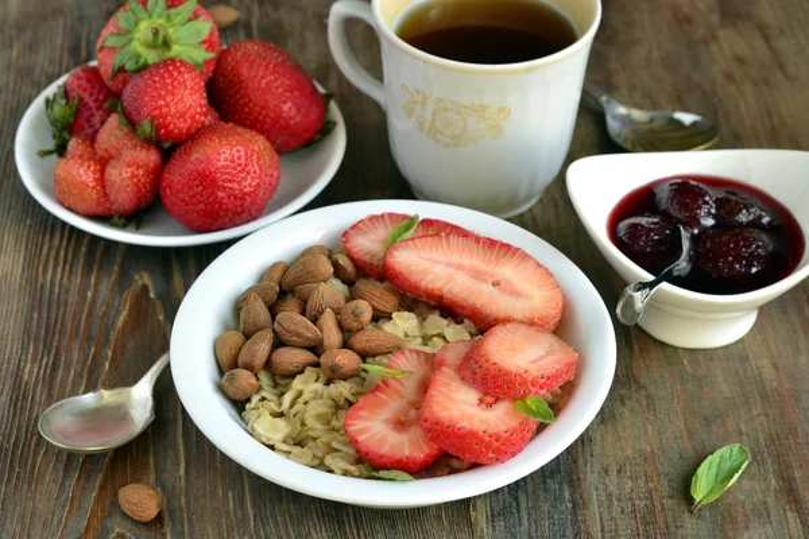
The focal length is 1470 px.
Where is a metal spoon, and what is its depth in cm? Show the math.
Location: (651, 125)
Edge pixels: (583, 101), (715, 142)
Size in pixels = sqrt((715 - 583)**2 + (142 - 101)**2) = 138 px
Physical size ~ 6.4 cm
Distance from the camera = focal length * physical size / size in pixels = 1470 * 6.4 / 138 = 68.2 cm
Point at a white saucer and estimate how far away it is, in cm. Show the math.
Location: (157, 221)
Edge pixels: (22, 178), (324, 186)
Size in pixels = sqrt((324 - 22)**2 + (186 - 178)**2) = 302 px
Physical size ~ 13.4 cm
Distance from the camera = focal length * physical size / size in pixels = 1470 * 13.4 / 302 = 65.2 cm
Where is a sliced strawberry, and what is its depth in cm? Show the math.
Location: (476, 279)
Edge pixels: (386, 256), (562, 302)
Size in pixels = sqrt((562 - 386)**2 + (302 - 256)**2) = 182 px
Physical size ~ 6.9 cm
Distance from the camera = focal length * physical size / size in pixels = 1470 * 6.9 / 182 = 55.7 cm
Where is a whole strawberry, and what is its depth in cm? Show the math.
Location: (220, 178)
Edge pixels: (165, 206), (274, 151)
Size in pixels = sqrt((274 - 165)**2 + (206 - 151)**2) = 122 px
Physical size ~ 5.1 cm
Distance from the camera = focal length * physical size / size in pixels = 1470 * 5.1 / 122 = 61.5 cm
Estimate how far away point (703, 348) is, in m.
0.587
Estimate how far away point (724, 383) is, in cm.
57.5
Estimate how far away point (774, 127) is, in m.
0.689
